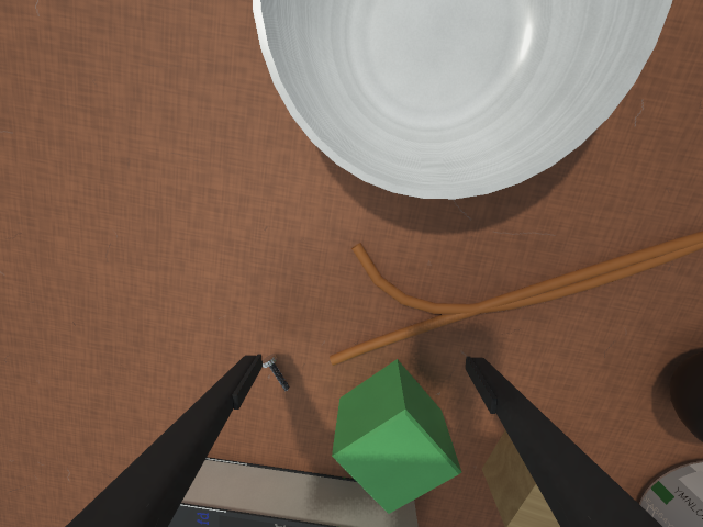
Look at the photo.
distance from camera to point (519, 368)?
Approximately 18.1 centimetres.
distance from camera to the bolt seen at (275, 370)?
Approximately 18.3 centimetres.
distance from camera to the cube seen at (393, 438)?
Approximately 14.4 centimetres.
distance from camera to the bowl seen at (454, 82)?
Approximately 14.3 centimetres.
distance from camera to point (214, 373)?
Approximately 19.3 centimetres.
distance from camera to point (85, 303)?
Approximately 18.6 centimetres.
